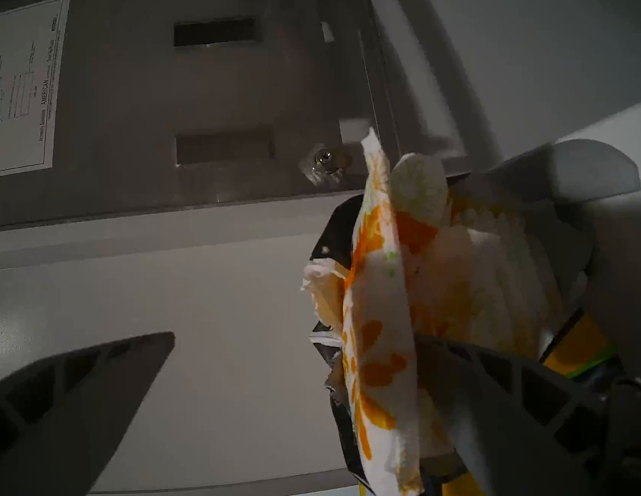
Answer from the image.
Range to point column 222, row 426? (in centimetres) It's about 62.3 cm away.
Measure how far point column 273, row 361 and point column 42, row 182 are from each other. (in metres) Looks like 0.477 m.
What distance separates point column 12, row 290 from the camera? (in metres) Estimated at 0.577 m.
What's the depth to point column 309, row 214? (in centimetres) 31.9 cm.
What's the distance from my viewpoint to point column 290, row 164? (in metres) That's 0.313 m.
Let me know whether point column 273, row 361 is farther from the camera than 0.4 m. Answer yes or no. yes
